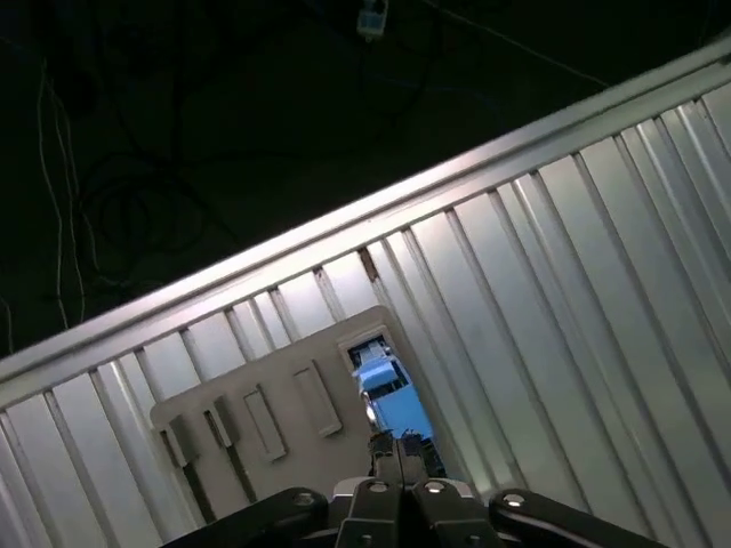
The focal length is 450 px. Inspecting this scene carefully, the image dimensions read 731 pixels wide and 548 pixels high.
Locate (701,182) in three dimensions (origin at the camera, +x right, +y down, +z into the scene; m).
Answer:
(0.288, -0.083, 0.381)

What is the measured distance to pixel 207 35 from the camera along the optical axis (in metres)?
1.175

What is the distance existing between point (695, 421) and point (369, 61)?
110.5 centimetres

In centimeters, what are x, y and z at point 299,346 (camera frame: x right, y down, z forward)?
(-5.2, 5.3, 35.9)

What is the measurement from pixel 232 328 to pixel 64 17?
4.242ft

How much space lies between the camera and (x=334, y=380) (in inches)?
14.03

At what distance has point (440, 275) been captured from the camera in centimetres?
37.2

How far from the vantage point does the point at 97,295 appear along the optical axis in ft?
3.856

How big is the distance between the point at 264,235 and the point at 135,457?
0.850m

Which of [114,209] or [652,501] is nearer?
[652,501]

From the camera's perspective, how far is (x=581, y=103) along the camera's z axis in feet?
1.240

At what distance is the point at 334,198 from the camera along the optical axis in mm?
1171

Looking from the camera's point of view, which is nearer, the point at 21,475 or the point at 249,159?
the point at 21,475

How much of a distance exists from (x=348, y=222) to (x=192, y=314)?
0.148m

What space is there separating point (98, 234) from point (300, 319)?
1.051 m

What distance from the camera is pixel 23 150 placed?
1.187 meters

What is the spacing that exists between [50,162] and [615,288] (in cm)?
135.9

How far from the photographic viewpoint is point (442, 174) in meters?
0.373

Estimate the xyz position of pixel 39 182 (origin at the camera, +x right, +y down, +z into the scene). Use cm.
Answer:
(-86.6, -25.9, 118.8)

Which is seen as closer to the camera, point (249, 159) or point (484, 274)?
point (484, 274)

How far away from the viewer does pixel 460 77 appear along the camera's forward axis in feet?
3.922
